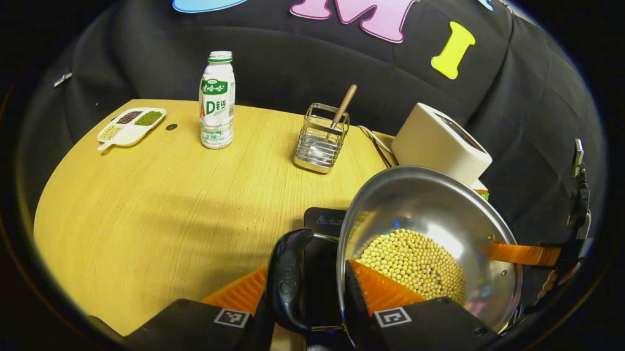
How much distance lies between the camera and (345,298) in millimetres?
92

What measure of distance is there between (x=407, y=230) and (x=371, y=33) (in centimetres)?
61.2

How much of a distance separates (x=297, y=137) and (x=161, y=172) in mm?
302

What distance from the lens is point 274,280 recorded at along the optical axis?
90mm

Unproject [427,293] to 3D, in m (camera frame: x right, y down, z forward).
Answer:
(0.137, 0.158, 0.162)

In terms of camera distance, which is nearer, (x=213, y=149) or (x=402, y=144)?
(x=213, y=149)

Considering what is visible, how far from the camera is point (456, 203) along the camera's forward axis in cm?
22.3

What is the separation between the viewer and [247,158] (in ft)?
1.124

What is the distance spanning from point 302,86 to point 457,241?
59.6 centimetres

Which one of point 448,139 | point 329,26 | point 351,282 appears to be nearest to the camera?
point 351,282

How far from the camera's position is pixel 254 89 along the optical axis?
53.9 cm

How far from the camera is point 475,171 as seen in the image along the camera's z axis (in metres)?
0.283

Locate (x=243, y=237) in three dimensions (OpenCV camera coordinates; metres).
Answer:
(-0.088, 0.090, 0.228)

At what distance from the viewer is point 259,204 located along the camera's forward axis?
0.272 meters

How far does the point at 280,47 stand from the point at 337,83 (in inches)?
8.64

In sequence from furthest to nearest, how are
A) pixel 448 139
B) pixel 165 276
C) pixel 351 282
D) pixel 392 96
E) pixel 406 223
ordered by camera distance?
1. pixel 392 96
2. pixel 448 139
3. pixel 406 223
4. pixel 165 276
5. pixel 351 282

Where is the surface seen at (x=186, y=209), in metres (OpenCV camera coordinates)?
(-0.178, 0.054, 0.232)

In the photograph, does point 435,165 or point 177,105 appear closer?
point 435,165

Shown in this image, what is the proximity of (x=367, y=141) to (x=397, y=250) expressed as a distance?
36.9 centimetres

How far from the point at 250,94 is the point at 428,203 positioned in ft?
1.900

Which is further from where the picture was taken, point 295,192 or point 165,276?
point 295,192

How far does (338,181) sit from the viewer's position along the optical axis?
349 mm

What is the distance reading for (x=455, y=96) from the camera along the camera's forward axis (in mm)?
594
